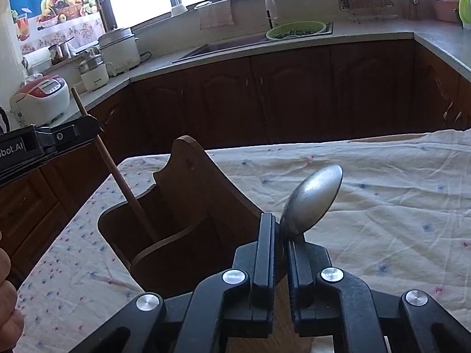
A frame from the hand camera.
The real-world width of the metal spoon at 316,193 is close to 1.5 cm.
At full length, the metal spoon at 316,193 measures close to 3.6 cm.
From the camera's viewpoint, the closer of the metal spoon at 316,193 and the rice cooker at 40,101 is the metal spoon.
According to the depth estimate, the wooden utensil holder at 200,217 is 16.7 cm from the camera.
